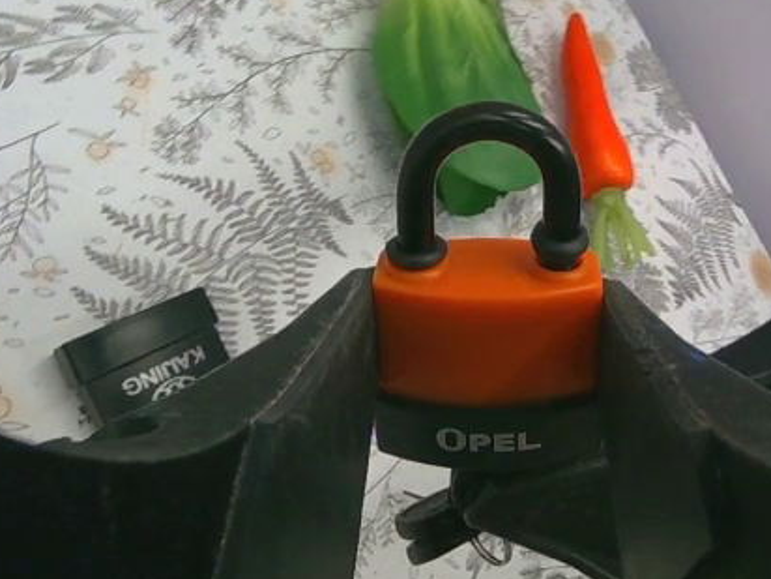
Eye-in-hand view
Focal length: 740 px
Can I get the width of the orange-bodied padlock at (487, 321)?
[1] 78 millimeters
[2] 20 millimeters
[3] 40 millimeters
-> 3
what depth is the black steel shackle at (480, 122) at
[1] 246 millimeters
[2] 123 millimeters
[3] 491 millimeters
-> 2
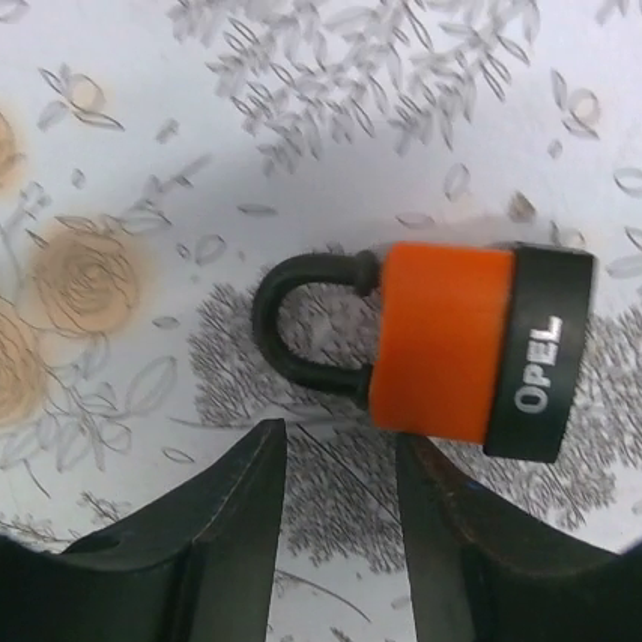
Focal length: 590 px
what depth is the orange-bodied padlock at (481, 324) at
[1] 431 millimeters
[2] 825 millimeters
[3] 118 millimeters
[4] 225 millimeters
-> 3
